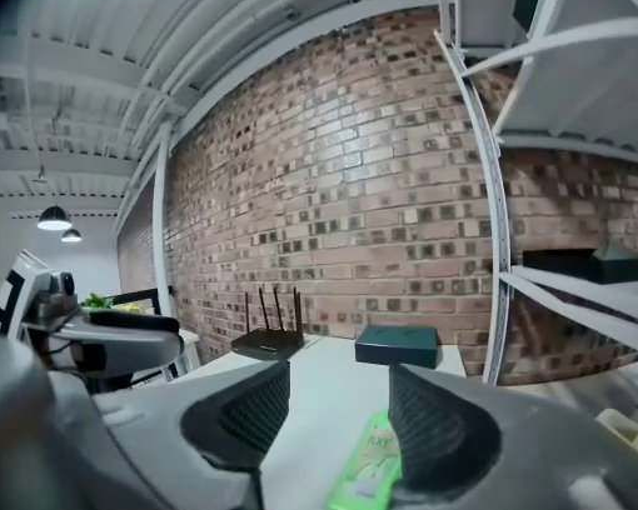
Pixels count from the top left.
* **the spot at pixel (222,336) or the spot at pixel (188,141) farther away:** spot at pixel (188,141)
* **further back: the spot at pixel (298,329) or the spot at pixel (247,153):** spot at pixel (247,153)
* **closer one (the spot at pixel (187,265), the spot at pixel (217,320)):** spot at pixel (217,320)
